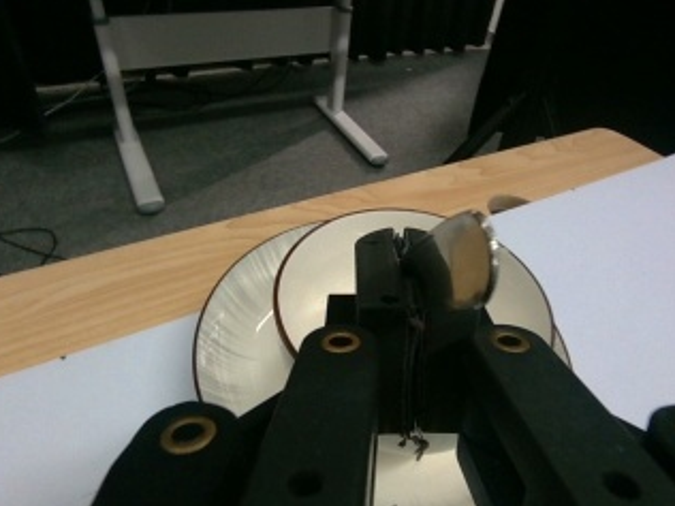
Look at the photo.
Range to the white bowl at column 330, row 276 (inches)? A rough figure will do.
9 inches
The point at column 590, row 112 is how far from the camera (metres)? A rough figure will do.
1.17 metres
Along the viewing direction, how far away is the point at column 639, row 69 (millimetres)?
1017 millimetres
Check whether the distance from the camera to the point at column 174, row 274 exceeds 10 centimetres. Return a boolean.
true
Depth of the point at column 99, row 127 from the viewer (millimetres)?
1633 millimetres
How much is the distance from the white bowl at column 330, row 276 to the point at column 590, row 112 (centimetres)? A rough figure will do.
122 centimetres
